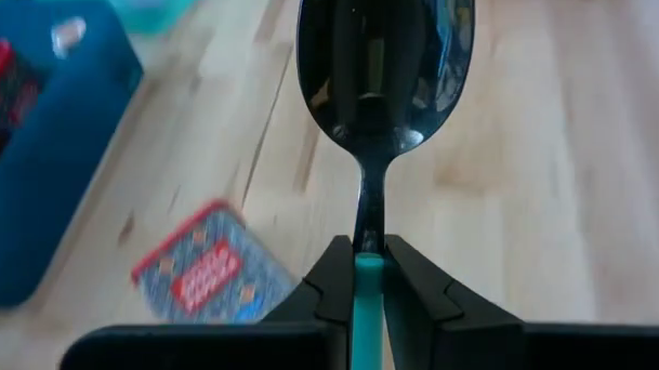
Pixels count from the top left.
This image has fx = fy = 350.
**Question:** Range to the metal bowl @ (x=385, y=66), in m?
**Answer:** It's about 0.081 m away.

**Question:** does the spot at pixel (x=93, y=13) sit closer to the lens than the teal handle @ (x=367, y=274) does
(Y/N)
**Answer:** N

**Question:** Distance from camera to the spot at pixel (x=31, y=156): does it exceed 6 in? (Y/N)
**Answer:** Y

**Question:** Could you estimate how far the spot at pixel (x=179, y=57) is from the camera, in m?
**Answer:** Close to 0.346 m.

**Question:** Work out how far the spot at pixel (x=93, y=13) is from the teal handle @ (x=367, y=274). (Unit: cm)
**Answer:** Around 34.5 cm, point to point.

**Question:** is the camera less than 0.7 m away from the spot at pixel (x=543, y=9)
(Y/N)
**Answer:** Y

